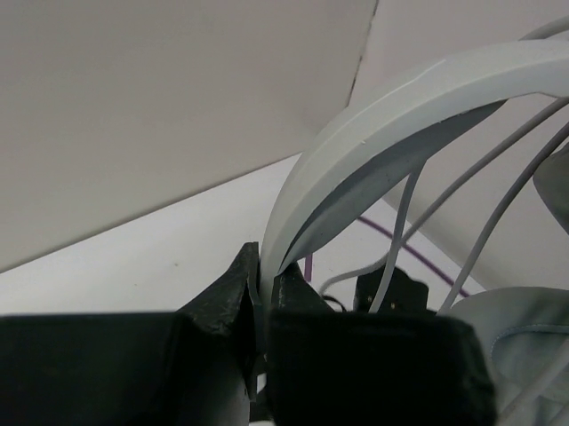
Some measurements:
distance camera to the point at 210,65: 59.0 cm
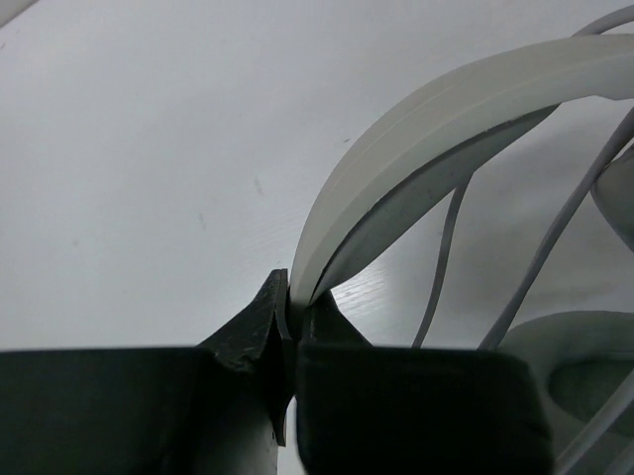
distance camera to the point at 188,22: 38.2 cm
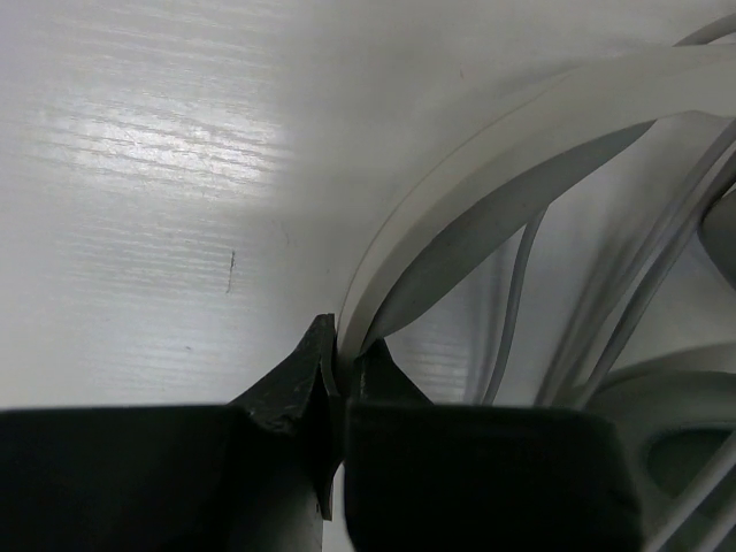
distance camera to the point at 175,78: 14.0 cm
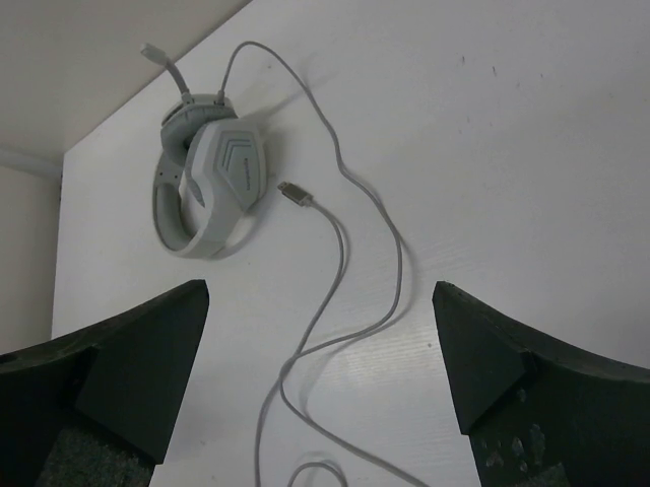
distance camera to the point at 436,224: 37.8 cm
